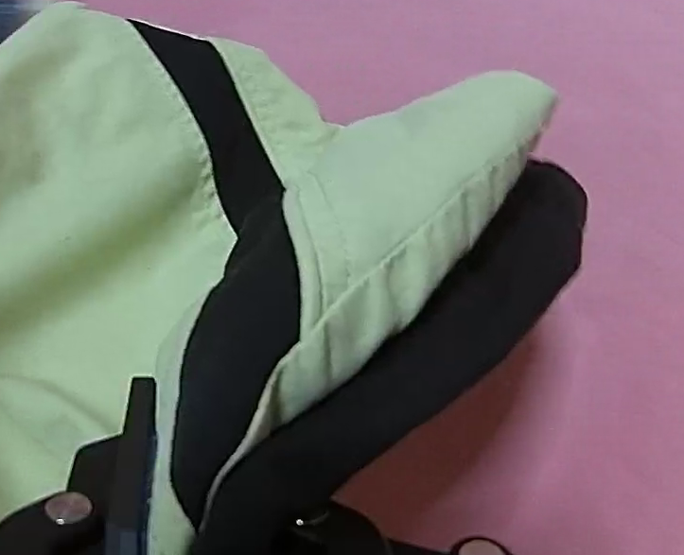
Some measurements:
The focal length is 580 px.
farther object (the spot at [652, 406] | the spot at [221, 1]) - the spot at [221, 1]
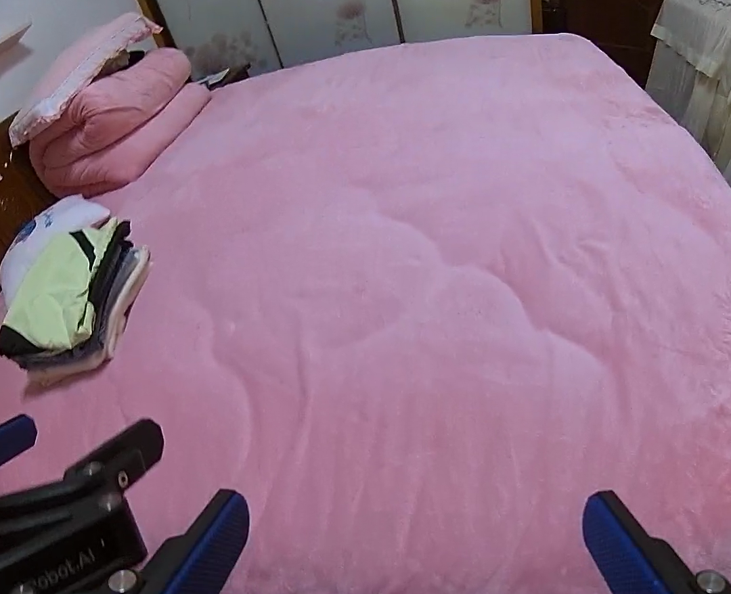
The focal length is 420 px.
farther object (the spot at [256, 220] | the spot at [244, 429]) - the spot at [256, 220]
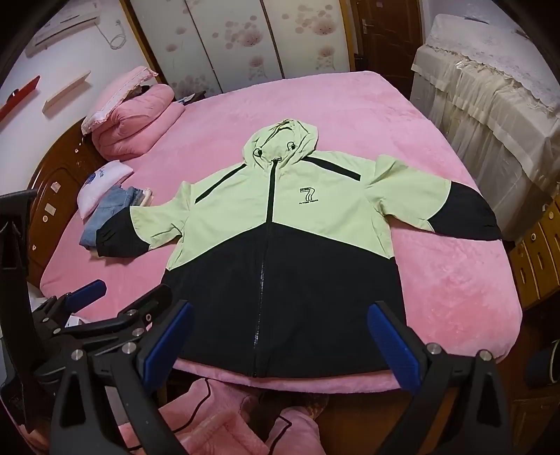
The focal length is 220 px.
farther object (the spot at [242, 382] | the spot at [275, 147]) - the spot at [275, 147]
